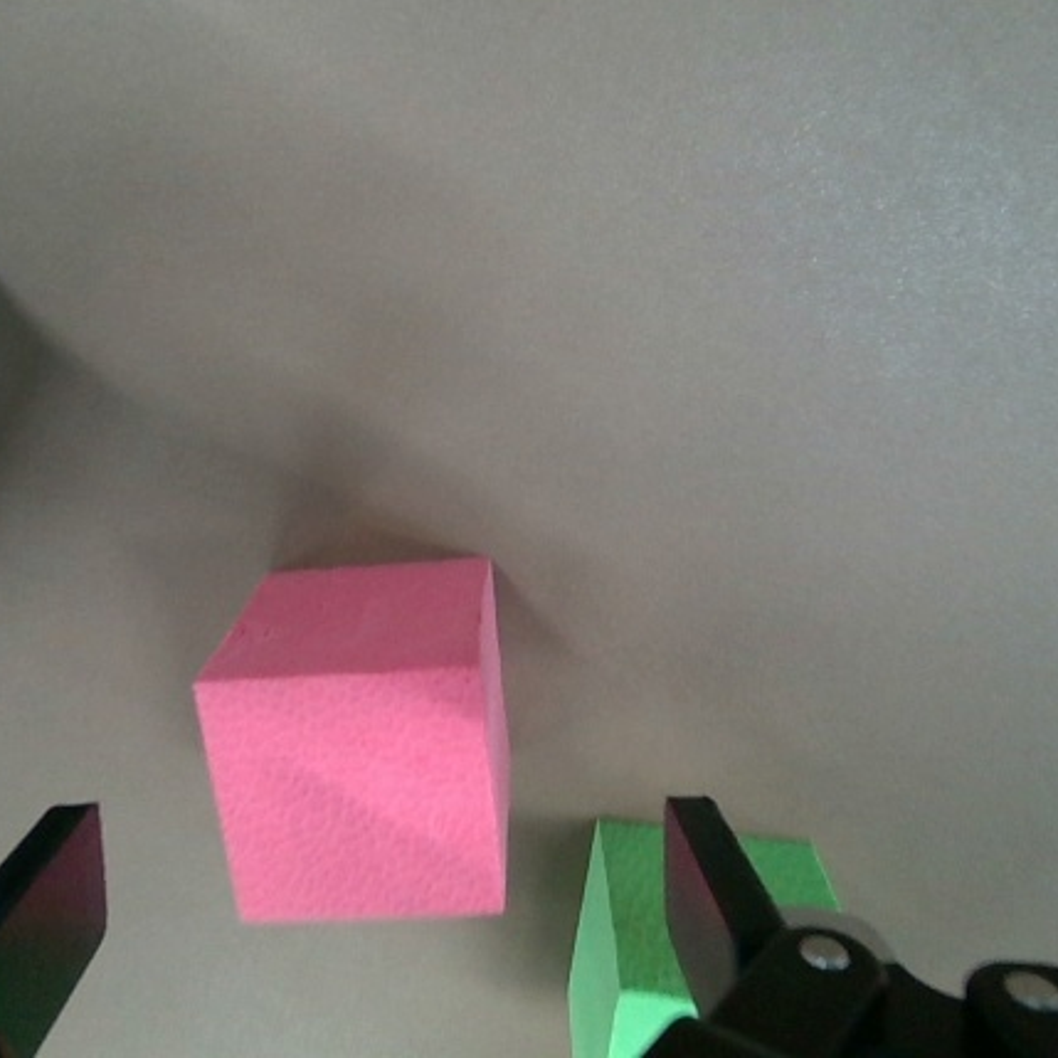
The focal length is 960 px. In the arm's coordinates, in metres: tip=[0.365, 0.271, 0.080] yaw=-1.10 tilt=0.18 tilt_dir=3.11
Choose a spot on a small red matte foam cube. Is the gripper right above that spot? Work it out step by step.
Small red matte foam cube: at (351, 689)
Going straight down, the gripper lands at: (402, 742)
Offset right in the picture ≈ -0.010 m
Offset up in the picture ≈ 0.012 m
Picture right, in the arm's axes = (cos(yaw), sin(yaw)) = (cos(-1.10), sin(-1.10)) = (0.454, -0.891)
Picture up, in the arm's axes = (-sin(yaw), cos(yaw)) = (0.891, 0.454)
Move = offset right × picture right + offset up × picture up = -0.010 × (0.454, -0.891) + 0.012 × (0.891, 0.454) = (0.006, 0.014) m
Target = tip + move = (0.365, 0.271) + (0.006, 0.014) = (0.371, 0.285) m
Length of the move = √(0.006² + 0.014²) = 0.015 m
Lined up (within 0.02 m)? 0.015 < 0.02, so yes
